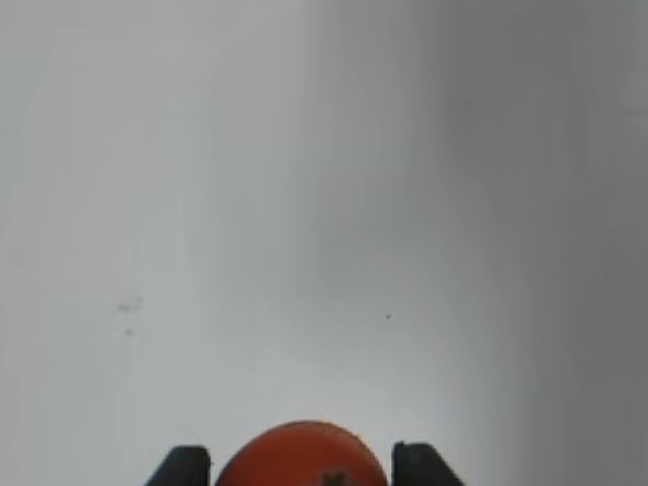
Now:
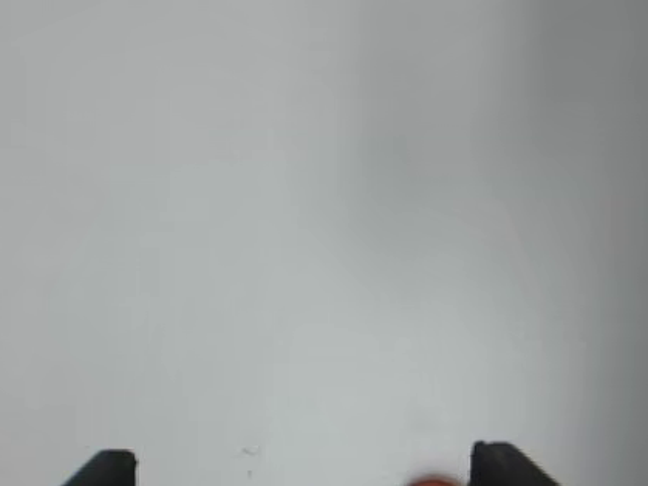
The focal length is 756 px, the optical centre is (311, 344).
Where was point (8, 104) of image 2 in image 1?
out of view
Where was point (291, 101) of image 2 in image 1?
out of view
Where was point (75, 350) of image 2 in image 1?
out of view
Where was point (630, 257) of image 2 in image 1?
[547, 0]
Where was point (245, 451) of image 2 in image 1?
[120, 299]
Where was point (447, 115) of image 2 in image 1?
out of view
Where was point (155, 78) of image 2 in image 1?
out of view
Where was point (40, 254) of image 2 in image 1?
out of view
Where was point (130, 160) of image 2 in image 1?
out of view
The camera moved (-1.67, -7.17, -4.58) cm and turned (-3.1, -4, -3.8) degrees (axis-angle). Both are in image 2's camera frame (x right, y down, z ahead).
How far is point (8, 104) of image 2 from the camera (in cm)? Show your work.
In image 1: out of view, so can't triangulate
Depth ~ 28.5 cm
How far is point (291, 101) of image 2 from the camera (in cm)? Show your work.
In image 1: out of view, so can't triangulate
Depth ~ 25.9 cm
